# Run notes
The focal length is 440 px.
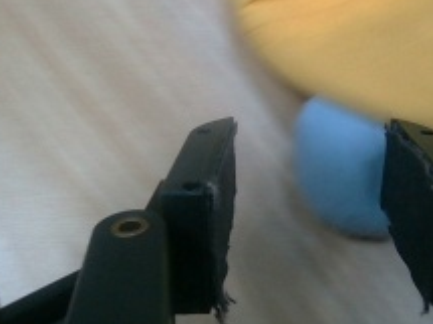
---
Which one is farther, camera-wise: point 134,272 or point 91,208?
point 91,208
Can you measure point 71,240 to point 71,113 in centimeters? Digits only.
3.8
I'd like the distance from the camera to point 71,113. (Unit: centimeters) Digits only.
13.4
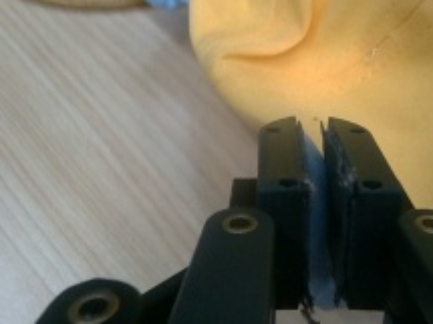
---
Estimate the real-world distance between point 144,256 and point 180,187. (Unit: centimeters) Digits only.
2.8
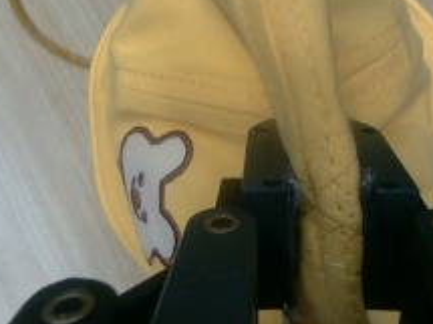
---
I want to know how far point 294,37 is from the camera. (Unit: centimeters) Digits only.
8.1
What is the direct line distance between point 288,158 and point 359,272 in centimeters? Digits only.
2.6
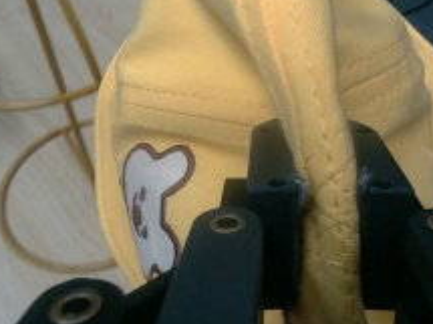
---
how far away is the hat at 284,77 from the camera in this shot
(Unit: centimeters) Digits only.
8.5
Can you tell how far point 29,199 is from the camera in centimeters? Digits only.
40.1
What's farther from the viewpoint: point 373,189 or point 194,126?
point 194,126
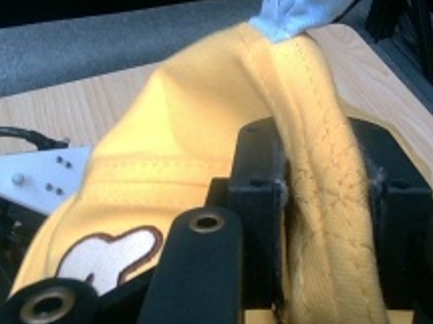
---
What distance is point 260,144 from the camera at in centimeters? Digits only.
9.5
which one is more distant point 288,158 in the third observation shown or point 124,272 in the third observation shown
point 124,272 in the third observation shown
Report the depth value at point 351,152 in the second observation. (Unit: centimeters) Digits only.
8.7
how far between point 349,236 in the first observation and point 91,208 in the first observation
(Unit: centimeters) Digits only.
7.2
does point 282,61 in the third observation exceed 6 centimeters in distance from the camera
Yes
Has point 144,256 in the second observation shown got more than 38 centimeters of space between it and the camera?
No
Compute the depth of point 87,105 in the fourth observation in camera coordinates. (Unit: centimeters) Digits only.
46.9
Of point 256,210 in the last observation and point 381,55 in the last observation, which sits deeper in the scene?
point 381,55 in the last observation
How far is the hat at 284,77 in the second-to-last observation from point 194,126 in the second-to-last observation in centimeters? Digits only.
5.0
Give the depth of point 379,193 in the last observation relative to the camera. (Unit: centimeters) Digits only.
7.7
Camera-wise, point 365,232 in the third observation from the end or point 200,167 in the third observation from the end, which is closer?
point 365,232 in the third observation from the end
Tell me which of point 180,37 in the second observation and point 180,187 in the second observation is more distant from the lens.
point 180,37 in the second observation
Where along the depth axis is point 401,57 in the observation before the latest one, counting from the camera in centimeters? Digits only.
13.8
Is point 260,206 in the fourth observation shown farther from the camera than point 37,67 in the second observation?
No
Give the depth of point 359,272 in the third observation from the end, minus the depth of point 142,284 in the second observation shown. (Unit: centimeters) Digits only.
-7.5
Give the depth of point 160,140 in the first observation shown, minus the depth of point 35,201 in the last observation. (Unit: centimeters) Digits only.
-14.6
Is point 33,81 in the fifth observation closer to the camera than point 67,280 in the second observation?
No
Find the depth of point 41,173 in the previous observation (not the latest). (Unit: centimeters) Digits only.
41.7
